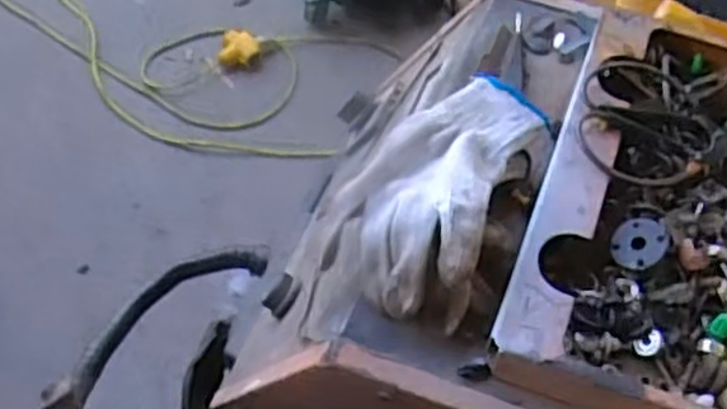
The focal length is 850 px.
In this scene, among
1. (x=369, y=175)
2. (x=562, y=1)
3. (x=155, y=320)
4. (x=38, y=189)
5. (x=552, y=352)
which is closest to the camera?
(x=552, y=352)

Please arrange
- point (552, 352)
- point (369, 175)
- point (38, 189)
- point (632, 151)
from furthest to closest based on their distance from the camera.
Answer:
point (38, 189), point (632, 151), point (369, 175), point (552, 352)

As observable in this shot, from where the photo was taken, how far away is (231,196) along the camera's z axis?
5.343 feet

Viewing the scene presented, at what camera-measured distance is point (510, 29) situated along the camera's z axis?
0.675 metres

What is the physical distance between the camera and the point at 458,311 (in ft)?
1.683

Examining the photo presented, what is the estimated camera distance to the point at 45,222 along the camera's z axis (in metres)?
1.573

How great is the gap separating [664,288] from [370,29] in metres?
1.402

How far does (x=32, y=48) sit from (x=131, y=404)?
0.899 meters

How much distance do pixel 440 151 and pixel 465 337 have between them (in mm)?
125

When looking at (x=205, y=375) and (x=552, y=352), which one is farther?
(x=205, y=375)

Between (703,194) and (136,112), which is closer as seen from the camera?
(703,194)

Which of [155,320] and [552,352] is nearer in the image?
[552,352]

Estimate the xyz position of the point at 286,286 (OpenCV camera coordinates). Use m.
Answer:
(-0.060, 0.064, 0.666)

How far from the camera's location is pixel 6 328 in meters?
1.484

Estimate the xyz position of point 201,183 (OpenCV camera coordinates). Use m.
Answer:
(-0.310, -0.040, 1.652)

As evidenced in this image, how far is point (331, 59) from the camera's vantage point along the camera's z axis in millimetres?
1808

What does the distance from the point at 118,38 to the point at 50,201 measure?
0.445 m

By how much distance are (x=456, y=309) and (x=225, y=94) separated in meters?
1.363

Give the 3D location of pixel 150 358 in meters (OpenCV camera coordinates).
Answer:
(-0.343, 0.250, 1.390)

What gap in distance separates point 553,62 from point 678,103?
9.9 centimetres

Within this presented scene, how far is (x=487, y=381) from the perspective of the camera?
1.685ft

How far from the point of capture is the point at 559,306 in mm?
506

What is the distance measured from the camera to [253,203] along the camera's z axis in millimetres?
1611
